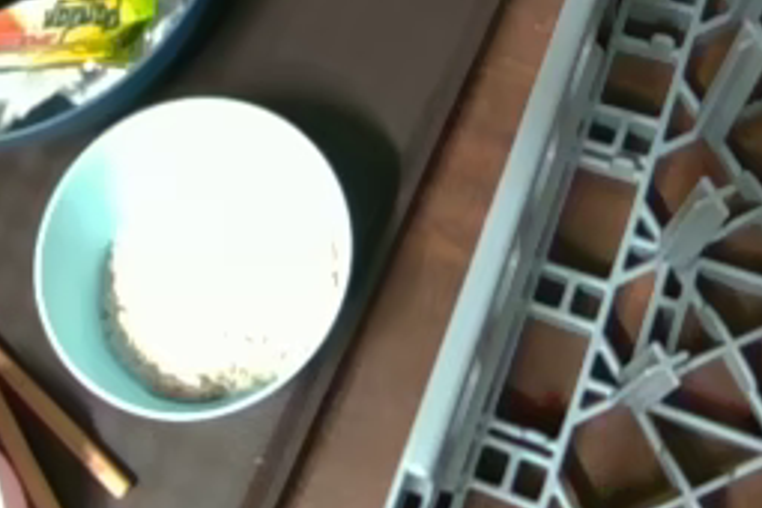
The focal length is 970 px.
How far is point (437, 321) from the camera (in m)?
0.38
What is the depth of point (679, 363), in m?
0.30
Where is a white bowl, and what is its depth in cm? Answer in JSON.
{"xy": [204, 162], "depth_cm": 39.0}
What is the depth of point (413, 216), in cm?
39.2
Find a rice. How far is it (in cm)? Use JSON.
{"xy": [222, 288], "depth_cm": 38.5}
